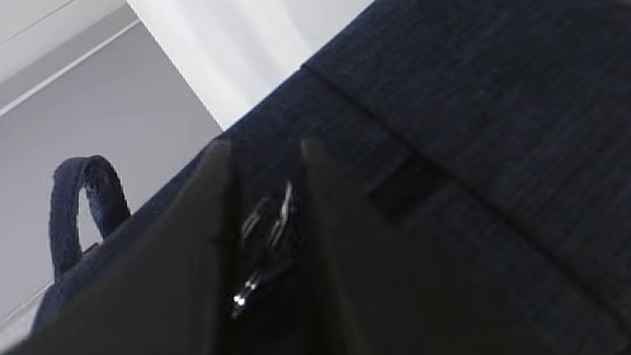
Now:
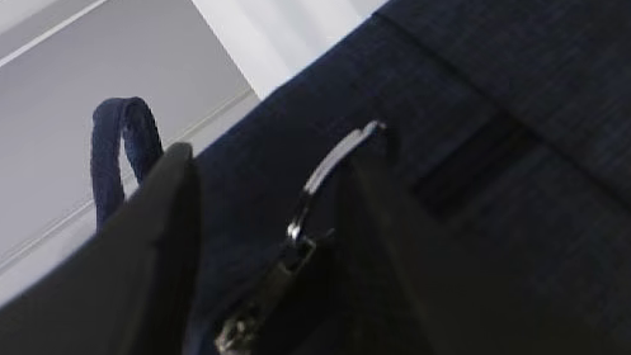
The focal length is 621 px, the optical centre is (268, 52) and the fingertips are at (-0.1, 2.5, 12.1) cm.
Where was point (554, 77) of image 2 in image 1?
[462, 118]
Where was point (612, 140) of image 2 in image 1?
[514, 174]
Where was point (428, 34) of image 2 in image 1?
[348, 83]
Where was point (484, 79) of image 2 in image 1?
[398, 122]
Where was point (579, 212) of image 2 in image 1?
[485, 244]
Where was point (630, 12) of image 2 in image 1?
[532, 55]
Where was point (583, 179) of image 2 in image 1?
[488, 212]
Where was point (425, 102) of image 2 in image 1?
[347, 146]
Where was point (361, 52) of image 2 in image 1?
[289, 102]
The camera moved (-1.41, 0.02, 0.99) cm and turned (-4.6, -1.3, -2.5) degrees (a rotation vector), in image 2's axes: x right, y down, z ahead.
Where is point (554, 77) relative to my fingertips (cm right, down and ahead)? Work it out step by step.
Same point in image 1: (462, 118)
Lens distortion: small
With the camera's turn undone = (462, 118) rotated by (4.6, 1.3, 2.5) degrees = (474, 77)
Parallax in x = 474 − 554 = -80 px
Pixels from centre = 474 − 268 = 206 px
Depth = (focal length × move right − pixels from centre × move ahead) / parallax = (621 × (-1.41) − 206 × 0.99) / (-80) = (-875.61 − 203.94) / (-80) = -1079.55 / (-80) = 13.5 cm
Right of the camera = (x − centre x) × depth / focal length = (554 − 268) × 13.5 / 621 = 6.2 cm
Down from the camera = (y − centre y) × depth / focal length = (77 − 52) × 13.5 / 621 = 0.5 cm
Offset = (right, down, depth) − fingertips = (6.2, 0.5, 13.5) − (-0.1, 2.5, 12.1) = (6.3, -2.0, 1.4) cm
If I closed now, would that point be between the fingertips? no
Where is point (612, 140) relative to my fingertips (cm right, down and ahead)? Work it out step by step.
Same point in image 1: (514, 174)
Lens distortion: small
With the camera's turn undone = (514, 174) rotated by (4.6, 1.3, 2.5) degrees = (523, 135)
Parallax in x = 523 − 612 = -89 px
Pixels from centre = 523 − 268 = 255 px
Depth = (focal length × move right − pixels from centre × move ahead) / parallax = (621 × (-1.41) − 255 × 0.99) / (-89) = (-875.61 − 252.45) / (-89) = -1128.06 / (-89) = 12.7 cm
Right of the camera = (x − centre x) × depth / focal length = (612 − 268) × 12.7 / 621 = 7.0 cm
Down from the camera = (y − centre y) × depth / focal length = (140 − 52) × 12.7 / 621 = 1.8 cm
Offset = (right, down, depth) − fingertips = (7.0, 1.8, 12.7) − (-0.1, 2.5, 12.1) = (7.1, -0.7, 0.6) cm
If I closed now, would that point be between the fingertips? no
